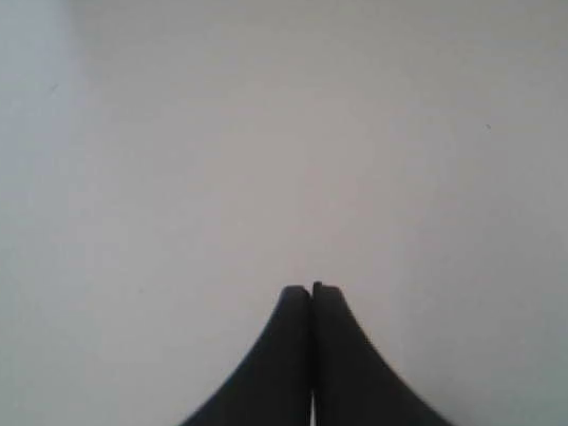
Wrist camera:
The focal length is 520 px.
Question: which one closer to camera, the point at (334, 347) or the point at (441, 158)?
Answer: The point at (334, 347).

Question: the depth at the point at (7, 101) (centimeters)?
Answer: Around 43.2 centimetres.

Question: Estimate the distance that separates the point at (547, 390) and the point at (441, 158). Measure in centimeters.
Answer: Around 17.4 centimetres.

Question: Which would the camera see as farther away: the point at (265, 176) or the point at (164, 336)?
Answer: The point at (265, 176).

